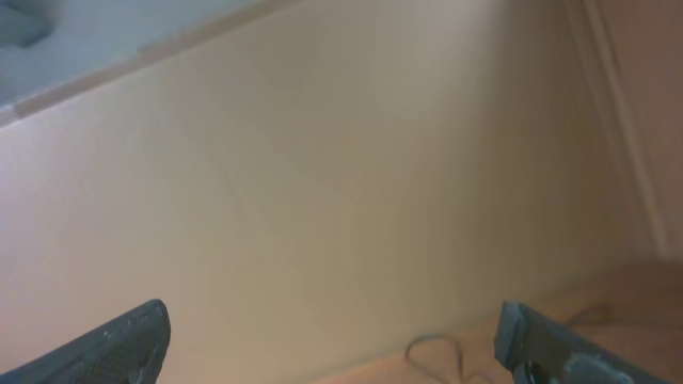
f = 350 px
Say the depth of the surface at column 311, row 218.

Looks like 714 mm.

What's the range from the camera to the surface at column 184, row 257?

I'd say 733 mm.

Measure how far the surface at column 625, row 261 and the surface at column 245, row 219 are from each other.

Close to 774 mm.

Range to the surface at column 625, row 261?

Roughly 686 mm.

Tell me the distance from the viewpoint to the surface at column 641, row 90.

584 mm from the camera.

